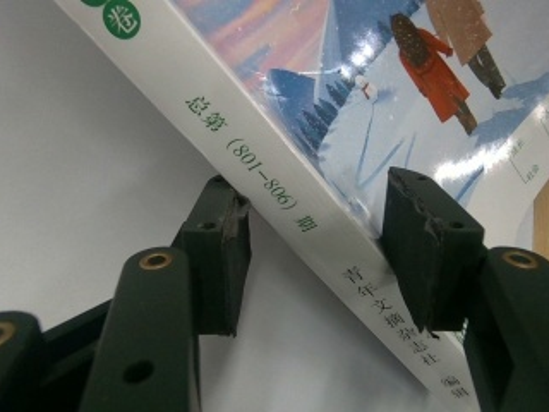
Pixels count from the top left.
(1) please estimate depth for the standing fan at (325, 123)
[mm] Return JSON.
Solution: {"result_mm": null}
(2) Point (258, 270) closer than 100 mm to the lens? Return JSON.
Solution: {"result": false}
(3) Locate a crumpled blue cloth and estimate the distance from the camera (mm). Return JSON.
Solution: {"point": null, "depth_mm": null}
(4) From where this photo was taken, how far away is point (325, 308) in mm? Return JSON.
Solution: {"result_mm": 128}
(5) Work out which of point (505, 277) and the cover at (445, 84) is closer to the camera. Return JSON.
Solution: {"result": "point (505, 277)"}
